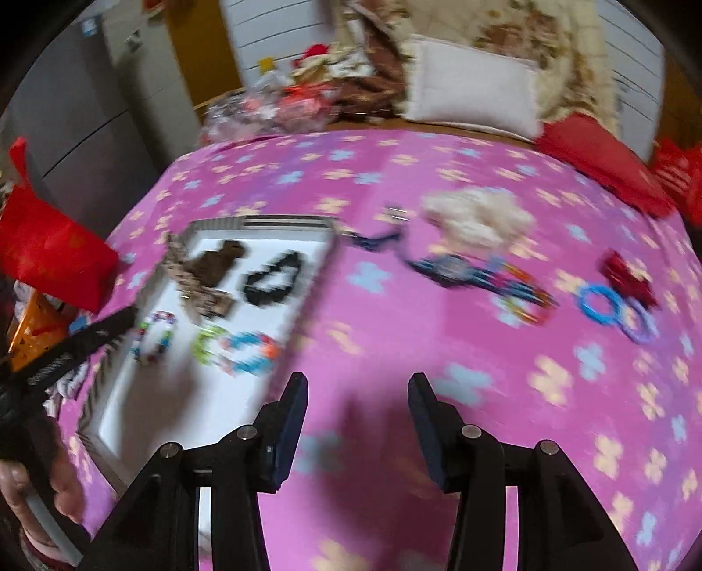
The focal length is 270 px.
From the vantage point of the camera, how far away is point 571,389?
0.560 ft

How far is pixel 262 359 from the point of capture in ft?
0.732

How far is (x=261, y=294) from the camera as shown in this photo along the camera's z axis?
0.831ft

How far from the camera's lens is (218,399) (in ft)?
0.679

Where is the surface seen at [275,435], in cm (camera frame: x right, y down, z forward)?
(-2.5, 3.9, 7.7)

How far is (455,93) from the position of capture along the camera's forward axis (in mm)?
536

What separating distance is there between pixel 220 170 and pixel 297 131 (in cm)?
25.3

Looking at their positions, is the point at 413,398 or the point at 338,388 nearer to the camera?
the point at 413,398

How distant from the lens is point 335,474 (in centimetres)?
16.8

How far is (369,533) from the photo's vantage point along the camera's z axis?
140mm

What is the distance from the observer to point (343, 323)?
0.784 feet

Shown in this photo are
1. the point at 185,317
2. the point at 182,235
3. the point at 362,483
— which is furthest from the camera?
the point at 182,235

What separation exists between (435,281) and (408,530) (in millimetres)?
216

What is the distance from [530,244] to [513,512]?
28.1cm

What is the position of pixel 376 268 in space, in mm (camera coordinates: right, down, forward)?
(23, -44, 271)

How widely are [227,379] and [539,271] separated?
33.3 cm

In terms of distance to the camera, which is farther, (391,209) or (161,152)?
(161,152)

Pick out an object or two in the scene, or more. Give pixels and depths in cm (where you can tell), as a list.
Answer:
- fluffy cream scrunchie (478, 220): 25.8 cm
- red bow (625, 272)
- pink flowered cloth (395, 176): 37.4 cm
